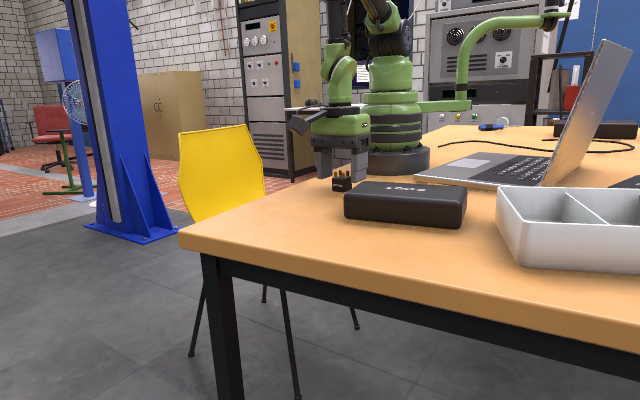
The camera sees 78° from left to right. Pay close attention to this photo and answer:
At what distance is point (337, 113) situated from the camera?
66.2 centimetres

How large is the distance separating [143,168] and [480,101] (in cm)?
225.0

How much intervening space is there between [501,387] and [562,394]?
0.567 ft

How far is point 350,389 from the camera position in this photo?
1266 mm

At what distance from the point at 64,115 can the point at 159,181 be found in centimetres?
226.1

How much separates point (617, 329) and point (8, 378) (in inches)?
69.41

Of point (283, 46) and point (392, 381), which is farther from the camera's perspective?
point (283, 46)

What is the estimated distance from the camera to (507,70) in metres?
2.279

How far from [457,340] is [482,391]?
0.858 ft

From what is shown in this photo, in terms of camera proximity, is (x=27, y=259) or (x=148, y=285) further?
(x=27, y=259)

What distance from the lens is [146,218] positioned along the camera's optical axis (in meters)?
2.826

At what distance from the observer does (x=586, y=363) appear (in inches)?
13.80

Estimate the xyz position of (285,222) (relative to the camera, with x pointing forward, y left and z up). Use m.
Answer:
(0.567, 0.049, -0.032)

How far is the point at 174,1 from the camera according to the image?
569.9cm

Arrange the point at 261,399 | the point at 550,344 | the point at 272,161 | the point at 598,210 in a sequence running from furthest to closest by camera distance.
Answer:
1. the point at 272,161
2. the point at 261,399
3. the point at 598,210
4. the point at 550,344

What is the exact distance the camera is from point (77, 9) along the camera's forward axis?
237.6 centimetres

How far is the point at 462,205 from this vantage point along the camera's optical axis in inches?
19.73

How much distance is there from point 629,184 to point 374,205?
36.5 cm

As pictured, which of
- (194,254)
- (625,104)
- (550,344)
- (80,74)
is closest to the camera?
(550,344)

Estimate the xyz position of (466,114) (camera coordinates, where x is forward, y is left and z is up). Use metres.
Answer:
(2.465, -0.905, 0.528)

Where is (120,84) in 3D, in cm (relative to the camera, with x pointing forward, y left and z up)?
(256.0, 128.0, 74.1)

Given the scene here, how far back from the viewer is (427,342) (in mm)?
1485

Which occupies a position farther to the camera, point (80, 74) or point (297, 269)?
point (80, 74)
